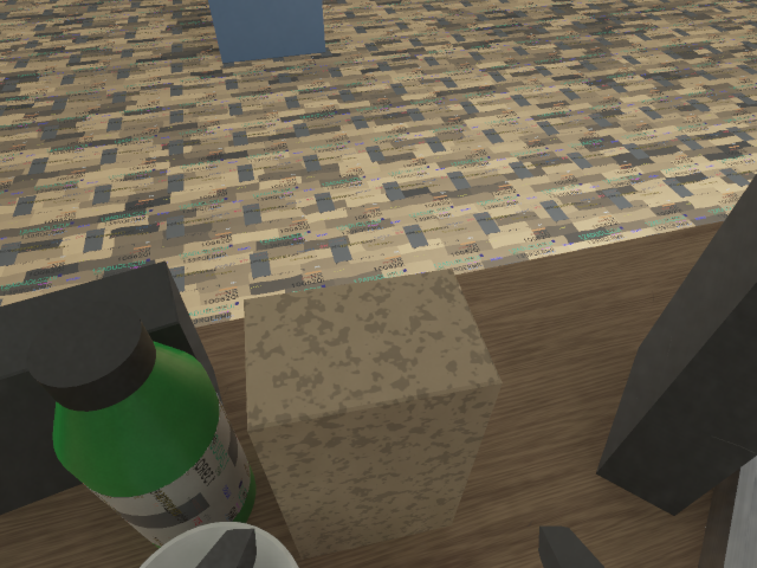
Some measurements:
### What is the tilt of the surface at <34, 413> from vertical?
About 0 degrees

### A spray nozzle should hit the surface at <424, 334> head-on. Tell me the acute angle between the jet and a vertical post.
About 0 degrees

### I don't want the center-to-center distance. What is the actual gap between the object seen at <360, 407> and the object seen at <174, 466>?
About 18 millimetres

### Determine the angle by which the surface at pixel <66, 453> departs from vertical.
About 27 degrees

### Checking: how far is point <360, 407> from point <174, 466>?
About 73 millimetres

